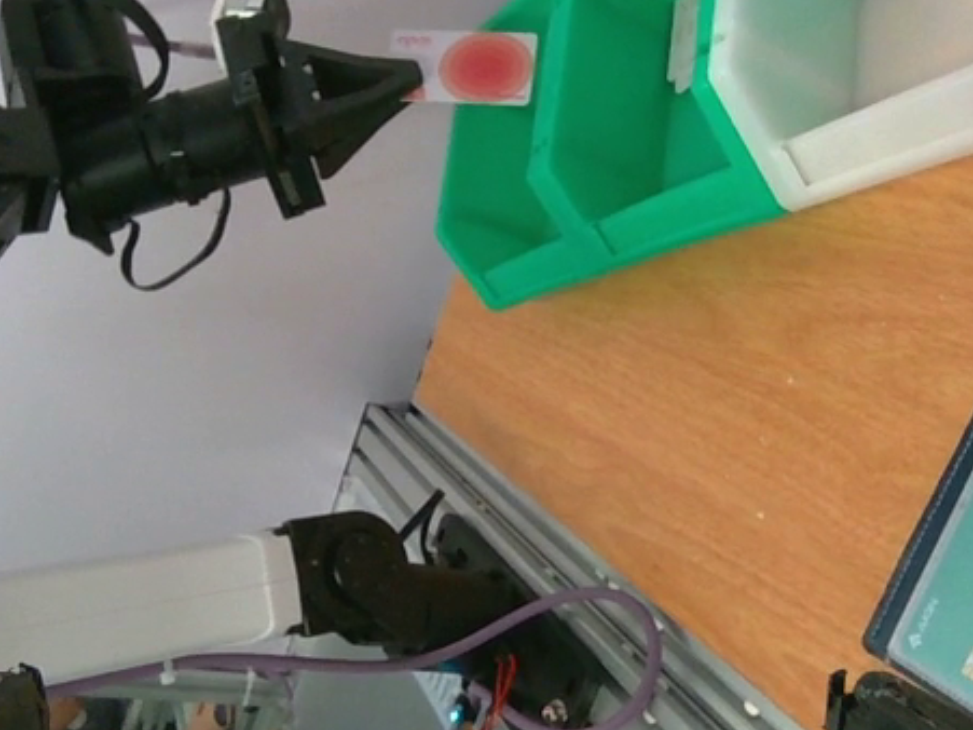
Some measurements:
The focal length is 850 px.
Q1. Suppose the white plastic bin at pixel (857, 80) gets bumped leftward in the photo. Does that move it toward the centre?
A1. yes

Q2. Moving the white plastic bin at pixel (857, 80) which way, right or left, would make it less off-centre in the picture?
A2. left

